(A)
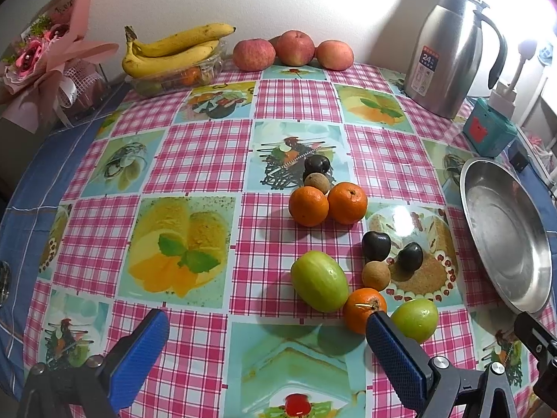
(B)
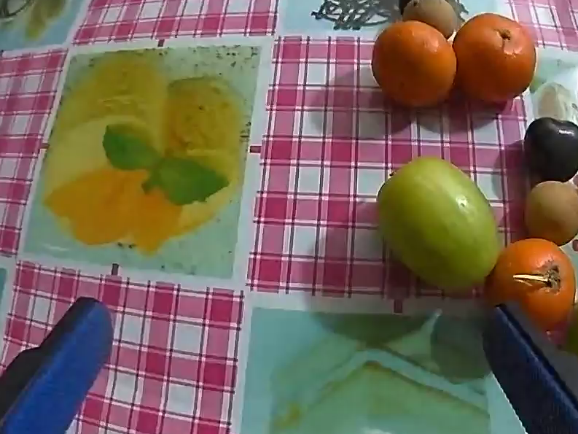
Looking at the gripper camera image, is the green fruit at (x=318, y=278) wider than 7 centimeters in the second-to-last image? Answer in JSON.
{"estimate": false}
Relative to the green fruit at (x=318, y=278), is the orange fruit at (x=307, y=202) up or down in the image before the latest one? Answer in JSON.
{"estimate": "up"}
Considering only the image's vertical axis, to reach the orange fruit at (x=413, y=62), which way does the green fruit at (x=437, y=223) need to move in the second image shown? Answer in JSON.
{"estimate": "up"}
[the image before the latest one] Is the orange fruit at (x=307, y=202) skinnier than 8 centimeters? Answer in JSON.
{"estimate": true}
